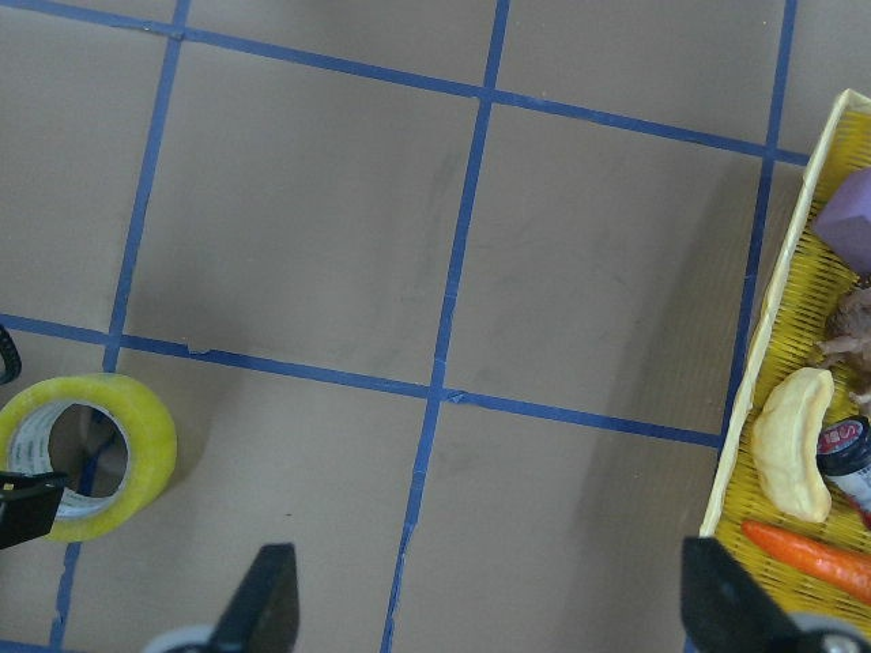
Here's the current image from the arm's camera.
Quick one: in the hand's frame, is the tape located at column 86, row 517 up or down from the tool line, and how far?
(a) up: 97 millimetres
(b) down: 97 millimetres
b

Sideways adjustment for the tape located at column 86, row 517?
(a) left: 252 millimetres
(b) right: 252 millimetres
a

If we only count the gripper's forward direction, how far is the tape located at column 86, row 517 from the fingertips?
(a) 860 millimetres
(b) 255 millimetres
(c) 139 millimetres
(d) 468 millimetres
b

